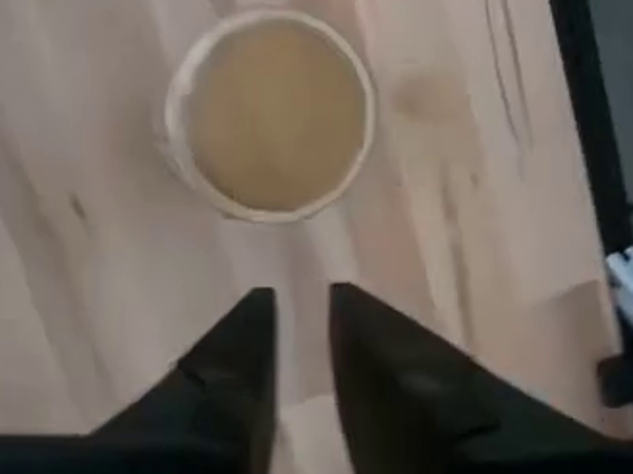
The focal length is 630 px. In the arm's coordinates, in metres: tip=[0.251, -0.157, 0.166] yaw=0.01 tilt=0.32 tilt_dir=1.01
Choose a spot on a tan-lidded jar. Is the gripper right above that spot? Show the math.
Tan-lidded jar: at (269, 112)
Spot straight below the gripper: (191, 212)
Gap right in the image ≈ 0.009 m
Gap up in the image ≈ 0.039 m
Image right, in the arm's axes = (cos(yaw), sin(yaw)) = (cos(0.01), sin(0.01)) = (1.000, 0.010)
Image up, in the arm's axes = (-sin(yaw), cos(yaw)) = (-0.010, 1.000)
Move = gap right · image right + gap up · image up = 0.009 · (1.000, 0.010) + 0.039 · (-0.010, 1.000) = (0.009, 0.039) m
Target = tip + move = (0.251, -0.157) + (0.009, 0.039) = (0.260, -0.118) m
Length of the move = √(0.009² + 0.039²) = 0.040 m
Lined up (within 0.02 m)? 0.040 ≥ 0.02, so no
